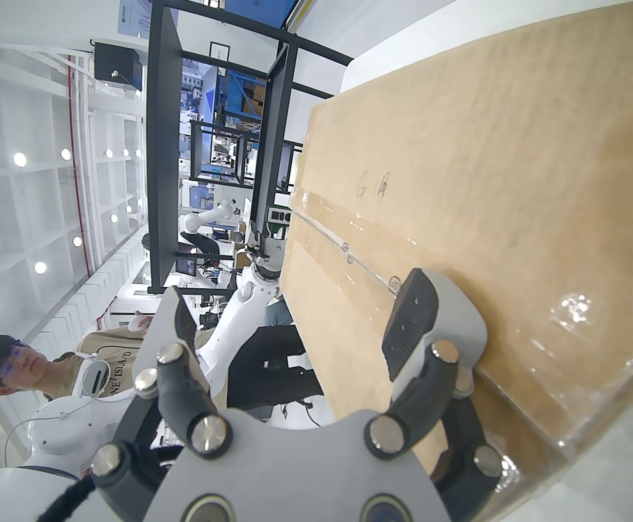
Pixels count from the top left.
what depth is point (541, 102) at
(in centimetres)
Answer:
7.3 centimetres.
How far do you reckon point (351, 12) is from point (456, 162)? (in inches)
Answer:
102.2 inches or so.
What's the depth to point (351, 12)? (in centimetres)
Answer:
That's 177.6 centimetres.
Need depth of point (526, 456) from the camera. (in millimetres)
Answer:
About 71 millimetres.
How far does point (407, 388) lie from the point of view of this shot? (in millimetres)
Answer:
About 69 millimetres.
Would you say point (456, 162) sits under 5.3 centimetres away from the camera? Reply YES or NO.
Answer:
NO
